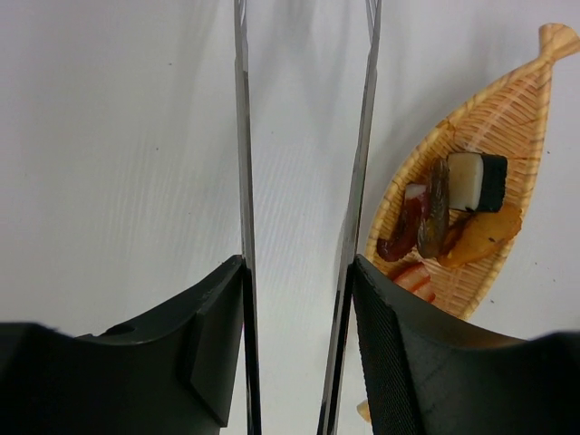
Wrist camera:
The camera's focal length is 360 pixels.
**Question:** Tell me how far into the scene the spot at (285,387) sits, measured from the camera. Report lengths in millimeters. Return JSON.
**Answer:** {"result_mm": 292}

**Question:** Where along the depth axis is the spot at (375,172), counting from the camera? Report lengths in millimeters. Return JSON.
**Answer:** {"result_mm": 276}

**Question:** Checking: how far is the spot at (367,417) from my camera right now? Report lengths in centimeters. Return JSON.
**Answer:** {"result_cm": 24.2}

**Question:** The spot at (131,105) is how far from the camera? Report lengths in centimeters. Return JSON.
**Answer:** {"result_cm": 25.2}

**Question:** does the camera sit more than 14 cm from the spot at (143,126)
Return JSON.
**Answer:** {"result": true}

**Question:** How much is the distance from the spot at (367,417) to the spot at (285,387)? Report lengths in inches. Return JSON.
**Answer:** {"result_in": 3.0}

